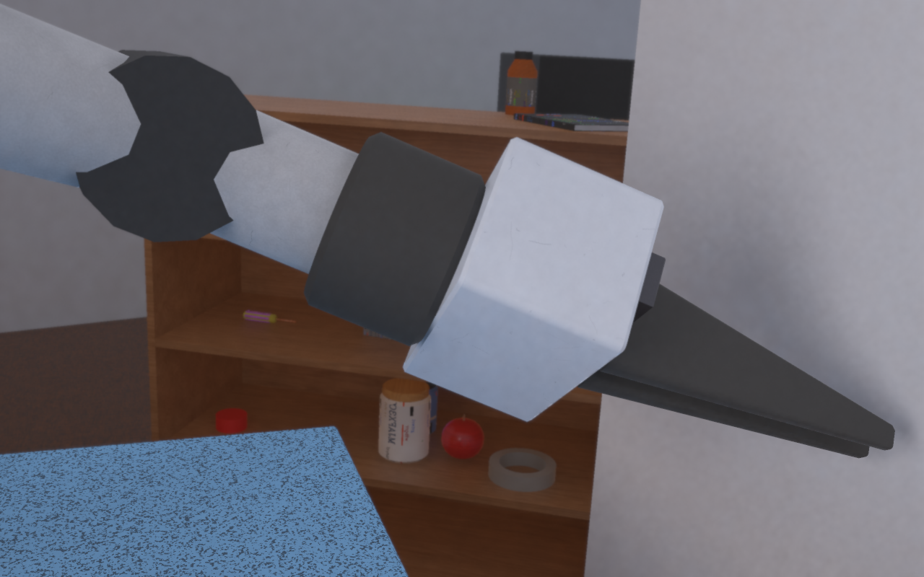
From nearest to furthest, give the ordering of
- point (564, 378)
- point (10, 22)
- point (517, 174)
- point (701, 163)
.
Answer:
point (10, 22) < point (517, 174) < point (564, 378) < point (701, 163)

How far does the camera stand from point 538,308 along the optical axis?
28.3cm

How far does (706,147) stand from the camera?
1.617 feet

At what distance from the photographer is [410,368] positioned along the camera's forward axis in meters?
0.36

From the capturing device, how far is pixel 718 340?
336mm

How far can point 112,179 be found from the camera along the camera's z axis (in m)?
0.29

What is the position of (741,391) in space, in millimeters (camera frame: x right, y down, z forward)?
(102, 38, 331)

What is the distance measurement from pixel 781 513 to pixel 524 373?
0.639ft

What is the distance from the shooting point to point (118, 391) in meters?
2.71

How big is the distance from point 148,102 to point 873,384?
1.008 feet

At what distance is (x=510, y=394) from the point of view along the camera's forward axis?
350mm

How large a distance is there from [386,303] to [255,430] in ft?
4.39

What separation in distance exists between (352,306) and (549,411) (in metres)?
1.38

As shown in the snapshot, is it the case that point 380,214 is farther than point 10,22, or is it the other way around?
point 380,214

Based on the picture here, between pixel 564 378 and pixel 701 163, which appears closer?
pixel 564 378

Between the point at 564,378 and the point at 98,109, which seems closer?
the point at 98,109

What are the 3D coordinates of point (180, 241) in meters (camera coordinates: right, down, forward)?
(-0.466, -0.077, 1.497)

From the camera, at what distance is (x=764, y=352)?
34.0 centimetres

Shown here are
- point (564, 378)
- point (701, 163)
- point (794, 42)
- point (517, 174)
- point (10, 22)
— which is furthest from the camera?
point (701, 163)

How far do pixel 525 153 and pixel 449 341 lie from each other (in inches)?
2.84

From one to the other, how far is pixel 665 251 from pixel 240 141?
0.992 ft

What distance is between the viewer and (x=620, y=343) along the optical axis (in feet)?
0.94

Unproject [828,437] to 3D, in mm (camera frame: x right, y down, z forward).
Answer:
(144, 58, 355)
